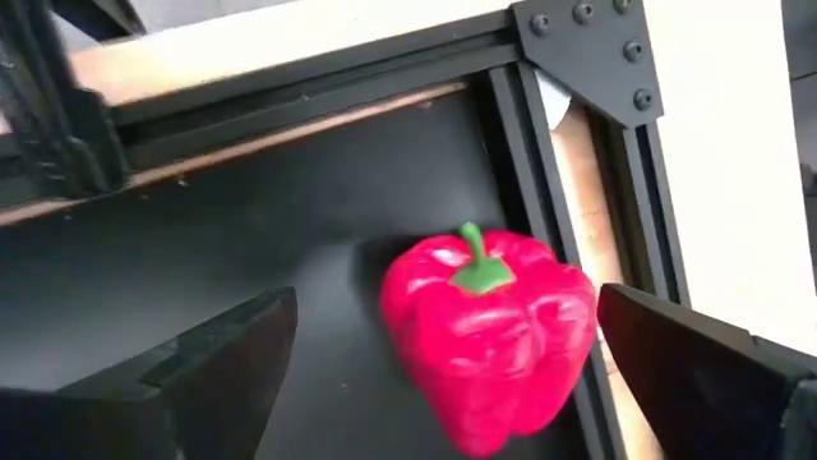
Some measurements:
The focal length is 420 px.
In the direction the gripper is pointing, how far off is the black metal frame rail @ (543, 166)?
Roughly 8.3 cm
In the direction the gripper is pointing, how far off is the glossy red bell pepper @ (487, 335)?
Roughly 1.2 cm
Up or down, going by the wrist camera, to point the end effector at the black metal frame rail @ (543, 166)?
Up
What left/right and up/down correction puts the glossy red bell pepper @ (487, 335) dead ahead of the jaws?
1.1 cm to the right, 1.9 cm down
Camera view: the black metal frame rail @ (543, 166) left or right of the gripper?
Right
